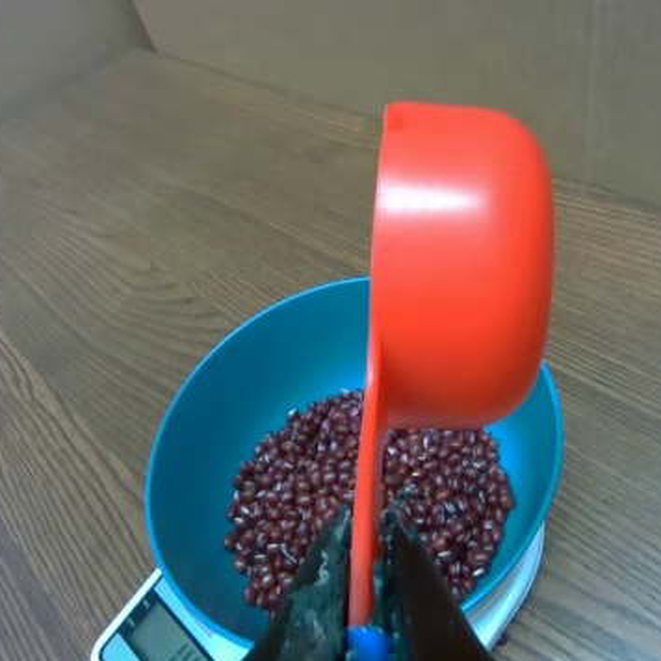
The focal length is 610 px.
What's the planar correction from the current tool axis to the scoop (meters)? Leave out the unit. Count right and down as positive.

[+0.012, -0.054]

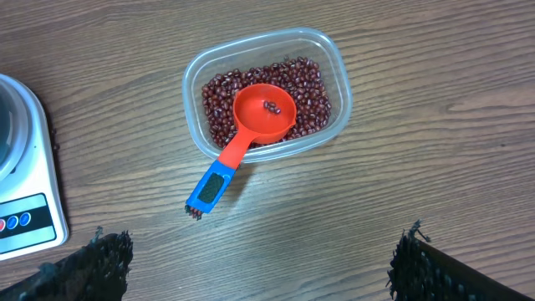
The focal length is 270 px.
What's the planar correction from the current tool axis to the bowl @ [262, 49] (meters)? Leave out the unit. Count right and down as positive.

[-0.004, -0.048]

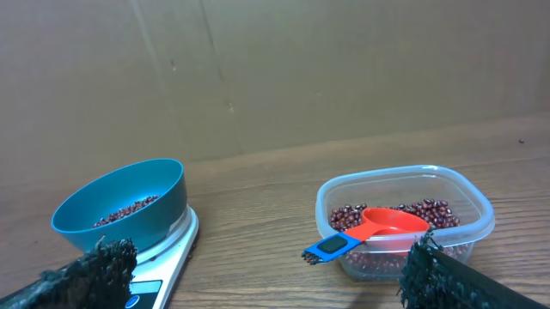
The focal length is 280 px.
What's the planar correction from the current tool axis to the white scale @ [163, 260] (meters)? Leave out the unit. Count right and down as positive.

[-0.138, +0.196]

